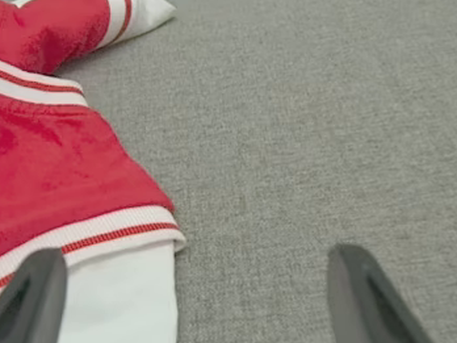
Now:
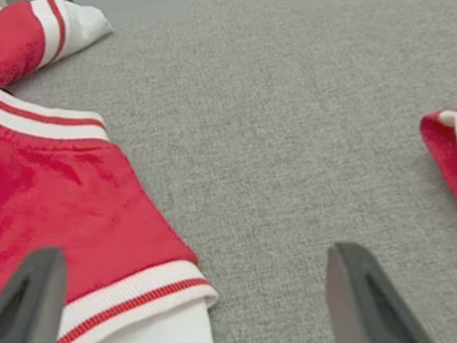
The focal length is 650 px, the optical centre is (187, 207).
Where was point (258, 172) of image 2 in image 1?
[338, 178]
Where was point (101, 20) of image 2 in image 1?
[165, 4]
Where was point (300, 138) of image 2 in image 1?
[383, 143]
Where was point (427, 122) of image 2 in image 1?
out of view
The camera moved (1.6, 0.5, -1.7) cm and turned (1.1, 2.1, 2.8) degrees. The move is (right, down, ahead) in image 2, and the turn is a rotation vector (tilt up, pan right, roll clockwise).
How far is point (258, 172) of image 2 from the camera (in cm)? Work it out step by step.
Same point in image 1: (338, 178)
Lens distortion: small
Corrected for the turn = (338, 178) rotated by (-1.1, -2.1, -2.8) degrees = (312, 184)
Disparity in x = 312 - 258 = 54 px
Pixels from centre = 312 - 187 = 125 px
Depth = (focal length * move right - pixels from centre * move ahead) / disparity = (650 * 1.6 - 125 * (-1.7)) / 54 = (1040 - (-212.5)) / 54 = 1252.5 / 54 = 23.2 cm
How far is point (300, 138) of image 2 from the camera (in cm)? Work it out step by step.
Same point in image 1: (383, 143)
Lens distortion: small
Corrected for the turn = (383, 143) rotated by (-1.1, -2.1, -2.8) degrees = (354, 147)
Disparity in x = 354 - 300 = 54 px
Pixels from centre = 354 - 187 = 167 px
Depth = (focal length * move right - pixels from centre * move ahead) / disparity = (650 * 1.6 - 167 * (-1.7)) / 54 = (1040 - (-283.9)) / 54 = 1323.9 / 54 = 24.5 cm
